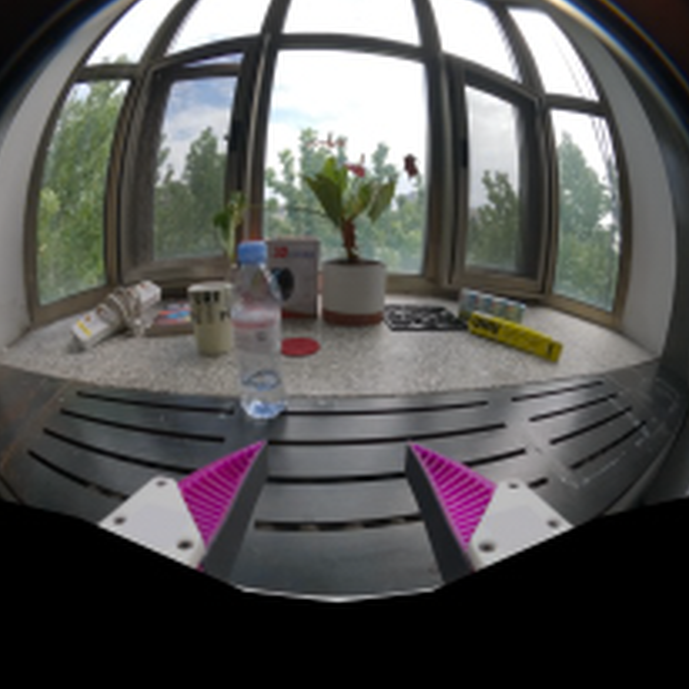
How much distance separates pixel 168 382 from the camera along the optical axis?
16.47 inches

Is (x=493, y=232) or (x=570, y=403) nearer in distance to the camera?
(x=570, y=403)

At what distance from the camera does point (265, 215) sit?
99.2 centimetres

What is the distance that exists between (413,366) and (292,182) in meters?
0.832

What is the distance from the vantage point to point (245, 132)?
0.756 meters

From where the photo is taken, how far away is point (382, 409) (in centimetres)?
39.5

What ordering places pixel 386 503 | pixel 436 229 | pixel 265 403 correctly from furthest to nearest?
pixel 436 229 > pixel 265 403 > pixel 386 503

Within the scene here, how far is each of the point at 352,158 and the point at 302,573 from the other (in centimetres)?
116.8

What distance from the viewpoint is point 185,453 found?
0.922ft

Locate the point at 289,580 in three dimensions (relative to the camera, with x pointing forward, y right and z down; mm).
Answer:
(164, -41, 181)

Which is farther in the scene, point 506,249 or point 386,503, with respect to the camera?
point 506,249

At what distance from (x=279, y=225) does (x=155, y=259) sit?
526mm

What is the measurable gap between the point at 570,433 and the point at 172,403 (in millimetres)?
595

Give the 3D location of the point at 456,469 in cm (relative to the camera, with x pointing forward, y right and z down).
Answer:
(11.8, 5.1, 5.7)

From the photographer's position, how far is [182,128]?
29.99 inches

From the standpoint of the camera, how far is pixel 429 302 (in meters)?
1.027

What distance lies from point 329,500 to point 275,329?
7.57 inches

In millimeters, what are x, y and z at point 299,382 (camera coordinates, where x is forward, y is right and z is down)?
(454, -71, 60)

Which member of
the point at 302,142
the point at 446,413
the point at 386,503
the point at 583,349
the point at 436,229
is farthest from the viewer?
the point at 436,229

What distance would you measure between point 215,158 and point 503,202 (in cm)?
118.0

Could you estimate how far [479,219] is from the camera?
3.387ft

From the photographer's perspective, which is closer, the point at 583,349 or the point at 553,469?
the point at 553,469

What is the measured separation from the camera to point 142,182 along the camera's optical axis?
0.814 metres
